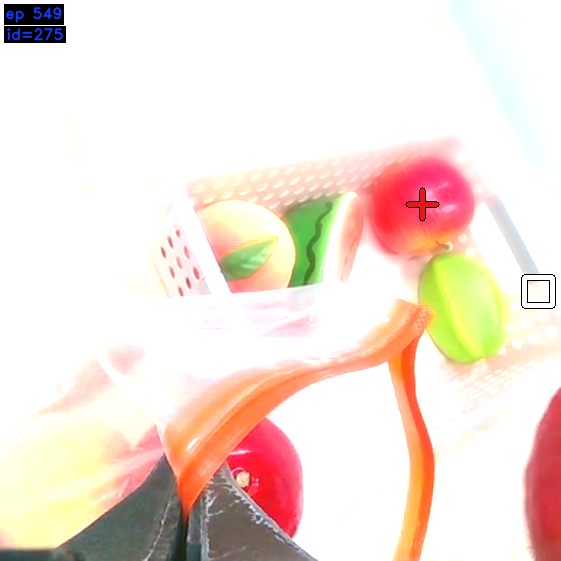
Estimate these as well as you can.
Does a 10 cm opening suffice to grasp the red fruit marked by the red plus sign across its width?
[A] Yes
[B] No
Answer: A
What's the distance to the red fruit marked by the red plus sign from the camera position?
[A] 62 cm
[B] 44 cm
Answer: B
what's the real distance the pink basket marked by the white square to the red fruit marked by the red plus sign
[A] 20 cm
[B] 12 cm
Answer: B
